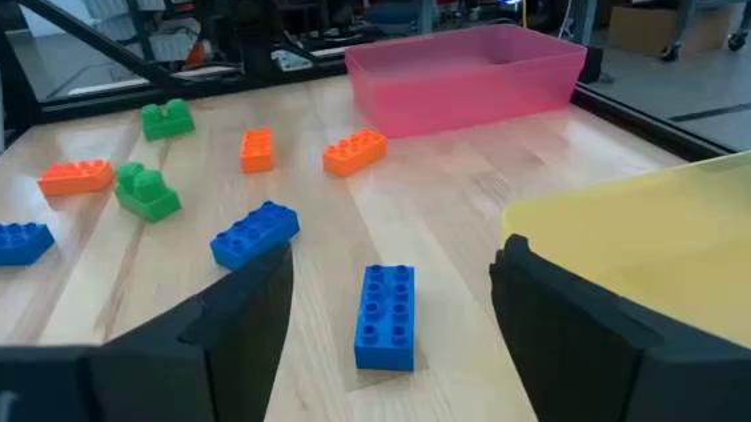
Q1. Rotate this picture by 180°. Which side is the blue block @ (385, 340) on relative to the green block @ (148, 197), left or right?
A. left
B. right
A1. A

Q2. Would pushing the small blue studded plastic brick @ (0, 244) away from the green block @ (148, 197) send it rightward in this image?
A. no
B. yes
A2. A

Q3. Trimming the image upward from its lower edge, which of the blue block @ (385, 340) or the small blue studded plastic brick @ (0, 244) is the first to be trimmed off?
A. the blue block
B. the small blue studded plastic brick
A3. A

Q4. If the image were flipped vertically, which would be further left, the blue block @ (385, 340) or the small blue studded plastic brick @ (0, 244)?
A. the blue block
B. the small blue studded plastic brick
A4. B

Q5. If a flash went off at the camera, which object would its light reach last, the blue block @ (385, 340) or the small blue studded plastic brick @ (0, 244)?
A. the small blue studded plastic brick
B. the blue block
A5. A

